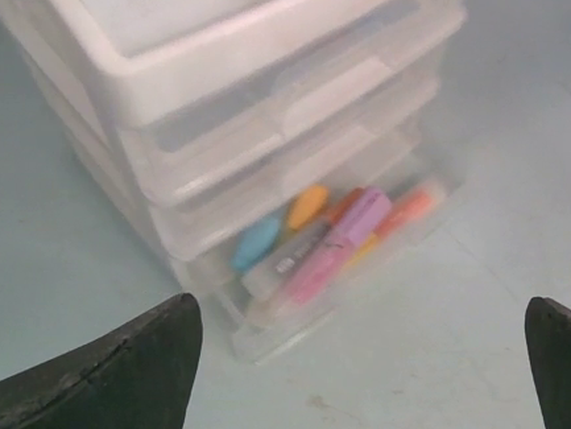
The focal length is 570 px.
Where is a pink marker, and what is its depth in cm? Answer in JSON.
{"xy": [368, 211], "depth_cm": 39.6}
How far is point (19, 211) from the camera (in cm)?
41.6
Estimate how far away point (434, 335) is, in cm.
41.7
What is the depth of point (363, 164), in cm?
46.7
